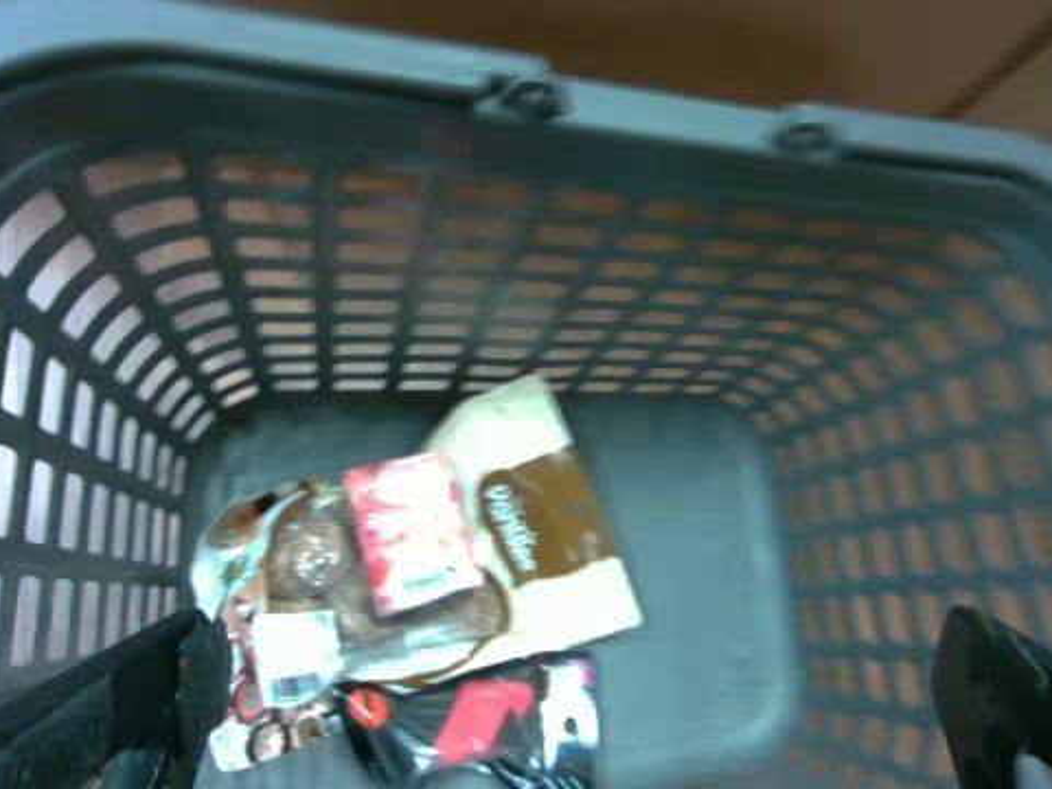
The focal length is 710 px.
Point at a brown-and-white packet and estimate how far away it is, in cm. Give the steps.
Location: (542, 540)
Edge pixels: (467, 402), (546, 648)
Size in pixels = sqrt((546 - 467)^2 + (648 - 402)^2) = 258 px
Physical size ≈ 14.8 cm
Depth = focal length * physical size / size in pixels = 710 * 14.8 / 258 = 40.7 cm
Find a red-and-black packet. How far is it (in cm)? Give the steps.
Location: (502, 722)
Edge pixels: (345, 721), (597, 721)
Size in pixels = 597 - 345 = 252 px
Physical size ≈ 13.7 cm
Depth = focal length * physical size / size in pixels = 710 * 13.7 / 252 = 38.6 cm
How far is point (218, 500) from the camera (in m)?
0.381
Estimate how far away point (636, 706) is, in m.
0.421
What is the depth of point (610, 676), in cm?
42.1
